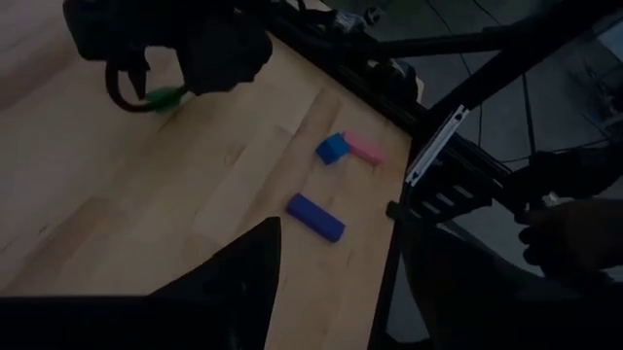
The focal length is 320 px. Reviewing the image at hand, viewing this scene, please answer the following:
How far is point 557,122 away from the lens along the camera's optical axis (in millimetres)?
3536

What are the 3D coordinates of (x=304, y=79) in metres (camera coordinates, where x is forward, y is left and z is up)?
(0.515, 0.015, 0.161)

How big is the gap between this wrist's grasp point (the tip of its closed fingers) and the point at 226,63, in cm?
20.9

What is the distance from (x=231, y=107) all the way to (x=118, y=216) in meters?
0.194

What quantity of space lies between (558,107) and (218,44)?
4696 mm

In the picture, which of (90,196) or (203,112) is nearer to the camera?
(90,196)

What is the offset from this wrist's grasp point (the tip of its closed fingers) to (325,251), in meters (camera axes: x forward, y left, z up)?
(0.286, -0.005, -0.073)

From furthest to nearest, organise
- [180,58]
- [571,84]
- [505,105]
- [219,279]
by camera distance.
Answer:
[571,84], [505,105], [180,58], [219,279]

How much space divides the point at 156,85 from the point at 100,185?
0.471ft

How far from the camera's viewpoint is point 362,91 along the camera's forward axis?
1.833 feet

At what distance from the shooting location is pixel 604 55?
4774 mm

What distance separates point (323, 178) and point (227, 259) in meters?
0.374

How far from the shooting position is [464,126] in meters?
2.566

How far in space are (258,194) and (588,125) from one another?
5.145 metres

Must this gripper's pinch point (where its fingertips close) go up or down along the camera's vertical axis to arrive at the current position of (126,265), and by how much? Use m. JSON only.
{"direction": "down", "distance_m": 0.062}

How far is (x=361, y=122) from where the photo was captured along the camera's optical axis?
53.8 cm

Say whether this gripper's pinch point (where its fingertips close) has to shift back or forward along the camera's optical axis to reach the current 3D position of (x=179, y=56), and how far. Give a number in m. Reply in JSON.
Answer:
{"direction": "forward", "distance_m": 0.160}

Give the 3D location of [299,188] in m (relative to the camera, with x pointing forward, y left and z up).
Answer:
(0.418, 0.019, -0.013)

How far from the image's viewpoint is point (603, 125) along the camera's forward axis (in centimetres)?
422.6

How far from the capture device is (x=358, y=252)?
419mm

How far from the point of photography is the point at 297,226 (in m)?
0.391

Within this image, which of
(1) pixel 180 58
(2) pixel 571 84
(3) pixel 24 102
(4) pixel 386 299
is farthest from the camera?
(2) pixel 571 84

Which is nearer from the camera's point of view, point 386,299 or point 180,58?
point 180,58

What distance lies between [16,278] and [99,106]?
18.2 cm

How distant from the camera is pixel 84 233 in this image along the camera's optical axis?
282 millimetres

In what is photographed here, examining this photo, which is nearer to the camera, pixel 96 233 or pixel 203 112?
pixel 96 233

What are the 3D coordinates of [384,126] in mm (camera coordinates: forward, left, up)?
(564, -126, 92)
